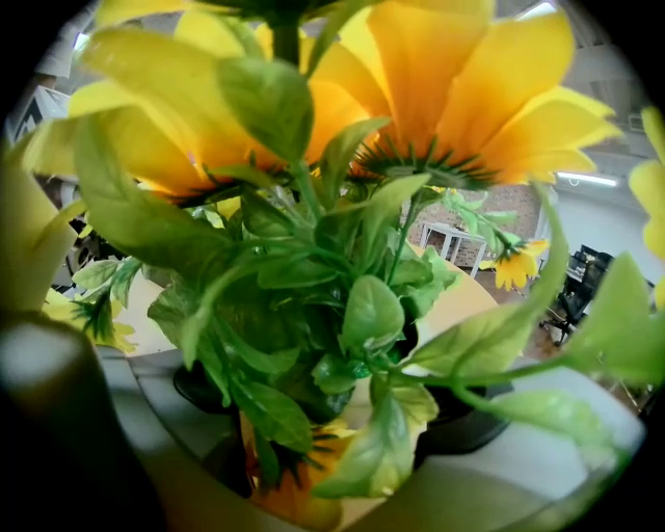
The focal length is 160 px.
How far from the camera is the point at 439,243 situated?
2.18m

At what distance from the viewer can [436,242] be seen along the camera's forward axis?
216.9cm
